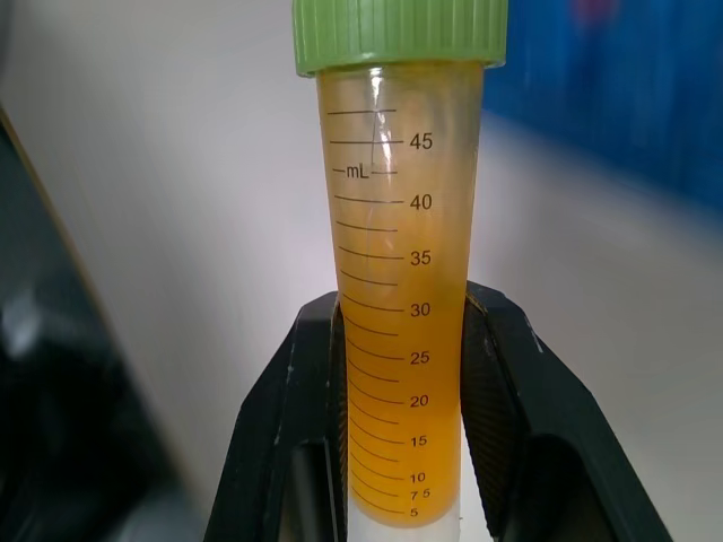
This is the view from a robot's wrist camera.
How far is the yellow test tube near (397, 282) from me, looking through this camera?
It's 2.9 inches away.
How far is the point at (556, 372) from me, looking through this camera?
It's 2.5 inches away.
How far is the point at (355, 66) from me, looking through this camera?
It's 2.4 inches away.
How far is the point at (451, 394) from me, looking through this camera?
It's 3.4 inches away.
How far is the point at (573, 77) from me, looking through this camera?
It's 6.1 inches away.
How far is the point at (435, 500) from me, looking through this camera?
It's 3.7 inches away.
Is the point at (242, 427) at less than 0.99 inches from the camera? (Y/N)
N
depth from camera for the point at (351, 288)
Approximately 3.1 inches.
